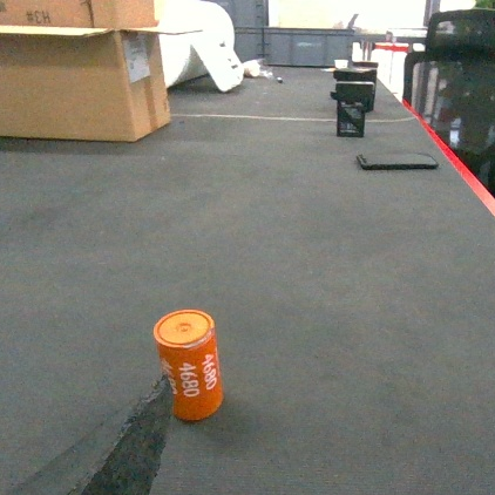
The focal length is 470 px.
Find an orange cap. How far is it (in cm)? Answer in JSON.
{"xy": [189, 365], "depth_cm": 35.1}
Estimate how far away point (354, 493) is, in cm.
33.4
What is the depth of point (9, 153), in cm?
107.5
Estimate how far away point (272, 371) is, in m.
0.440
